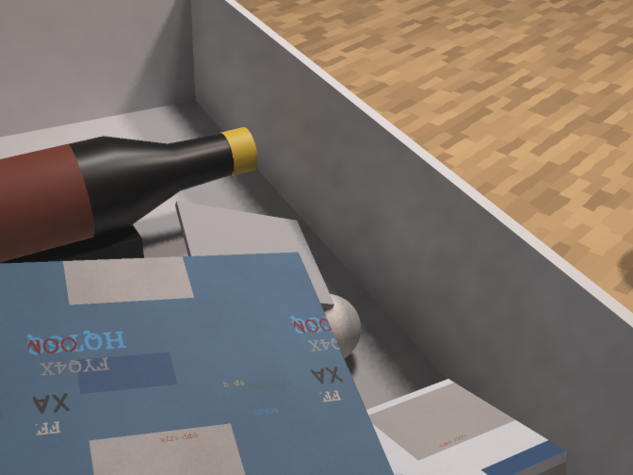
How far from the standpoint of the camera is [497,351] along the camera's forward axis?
406 millimetres

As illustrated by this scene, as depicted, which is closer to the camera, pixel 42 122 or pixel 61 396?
pixel 61 396

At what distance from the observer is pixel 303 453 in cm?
27.1

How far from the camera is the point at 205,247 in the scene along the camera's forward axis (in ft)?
1.437

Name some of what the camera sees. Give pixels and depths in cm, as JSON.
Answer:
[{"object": "bottle", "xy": [42, 198], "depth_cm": 46.4}]

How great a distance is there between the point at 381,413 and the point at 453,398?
0.032 metres

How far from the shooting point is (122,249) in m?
0.512

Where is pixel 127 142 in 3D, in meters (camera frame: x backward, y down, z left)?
(-0.499, -0.059, 0.118)

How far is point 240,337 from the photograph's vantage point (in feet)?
0.991

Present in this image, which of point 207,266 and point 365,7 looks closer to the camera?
point 207,266

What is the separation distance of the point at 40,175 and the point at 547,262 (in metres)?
0.289

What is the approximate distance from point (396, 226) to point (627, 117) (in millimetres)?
384

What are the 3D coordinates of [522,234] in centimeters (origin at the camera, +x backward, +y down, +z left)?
(-37.0, -0.1, -9.4)

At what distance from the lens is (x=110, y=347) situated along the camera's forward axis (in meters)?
0.283

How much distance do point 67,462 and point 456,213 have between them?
23.4 centimetres

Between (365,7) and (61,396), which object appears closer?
(61,396)

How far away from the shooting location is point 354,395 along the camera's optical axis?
0.296m

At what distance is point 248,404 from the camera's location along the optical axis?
0.280m
